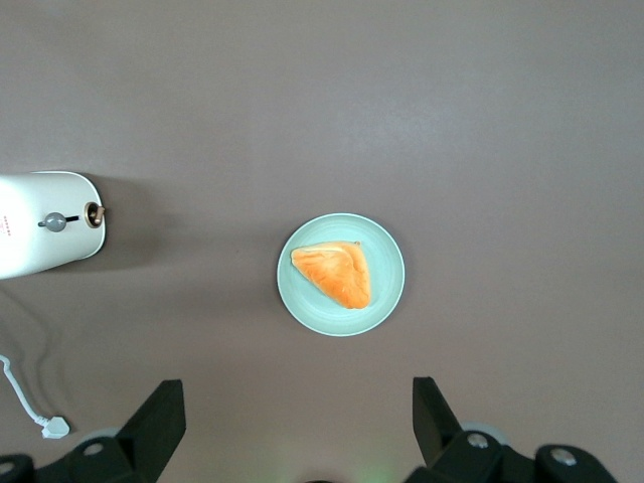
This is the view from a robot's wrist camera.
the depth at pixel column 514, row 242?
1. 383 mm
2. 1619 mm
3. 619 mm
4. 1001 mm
3
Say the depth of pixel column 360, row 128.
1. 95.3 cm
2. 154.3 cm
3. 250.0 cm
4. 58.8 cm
4
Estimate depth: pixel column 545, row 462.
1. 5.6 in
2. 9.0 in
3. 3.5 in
3
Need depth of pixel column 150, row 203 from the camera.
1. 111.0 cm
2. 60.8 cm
2
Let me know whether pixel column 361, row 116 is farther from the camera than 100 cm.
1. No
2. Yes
1
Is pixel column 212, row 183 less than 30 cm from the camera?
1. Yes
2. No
2
